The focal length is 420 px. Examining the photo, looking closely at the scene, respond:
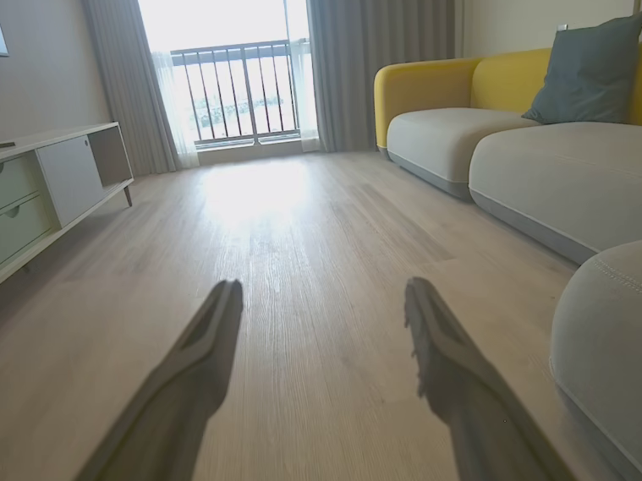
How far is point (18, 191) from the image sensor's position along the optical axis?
1.39 meters

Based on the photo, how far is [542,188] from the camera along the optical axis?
51.54 inches

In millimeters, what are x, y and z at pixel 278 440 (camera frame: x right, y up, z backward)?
(-79, -373, -772)

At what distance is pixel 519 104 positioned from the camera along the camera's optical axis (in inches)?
86.69

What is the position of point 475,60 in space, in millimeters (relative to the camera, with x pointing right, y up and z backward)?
(1017, 1188, -2693)

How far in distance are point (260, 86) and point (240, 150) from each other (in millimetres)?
559

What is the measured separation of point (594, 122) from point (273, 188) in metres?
1.66

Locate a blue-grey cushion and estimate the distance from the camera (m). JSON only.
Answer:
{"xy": [589, 72], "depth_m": 1.583}

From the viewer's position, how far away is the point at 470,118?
2005 millimetres

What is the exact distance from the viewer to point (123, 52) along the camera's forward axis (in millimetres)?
3081

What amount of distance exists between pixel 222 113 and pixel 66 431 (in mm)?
3084

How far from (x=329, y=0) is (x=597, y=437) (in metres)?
3.41

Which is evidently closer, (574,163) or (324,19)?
(574,163)

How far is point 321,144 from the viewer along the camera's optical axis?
3.61 metres

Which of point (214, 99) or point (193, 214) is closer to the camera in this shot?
point (193, 214)

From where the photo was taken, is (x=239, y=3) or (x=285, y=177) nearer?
(x=285, y=177)

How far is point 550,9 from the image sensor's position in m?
2.31

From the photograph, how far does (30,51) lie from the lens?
2.17m
